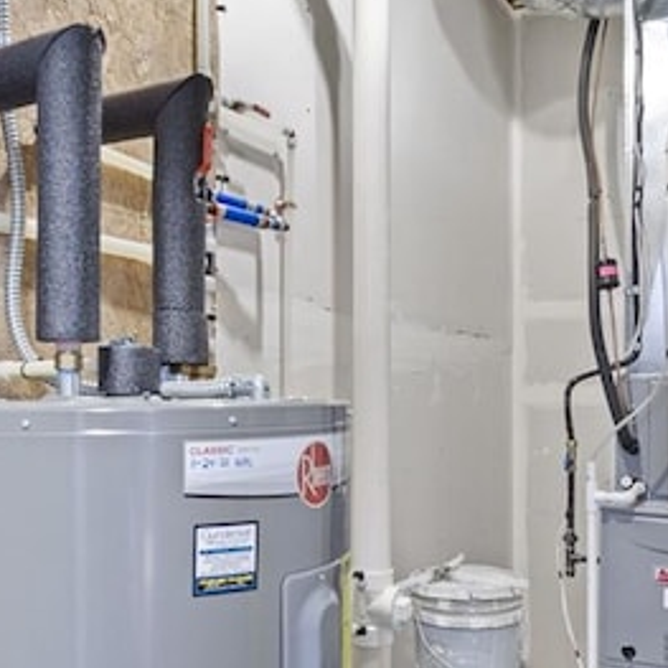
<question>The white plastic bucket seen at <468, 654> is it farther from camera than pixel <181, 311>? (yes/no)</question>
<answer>Yes.</answer>
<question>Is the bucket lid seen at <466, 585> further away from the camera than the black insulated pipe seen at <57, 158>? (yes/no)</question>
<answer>Yes.</answer>
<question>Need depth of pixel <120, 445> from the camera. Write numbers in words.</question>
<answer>One hundred twenty-two centimetres.</answer>
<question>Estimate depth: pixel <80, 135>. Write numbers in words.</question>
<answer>One hundred thirty-five centimetres.</answer>
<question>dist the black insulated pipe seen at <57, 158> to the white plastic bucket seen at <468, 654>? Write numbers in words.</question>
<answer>One hundred fifty-four centimetres.</answer>
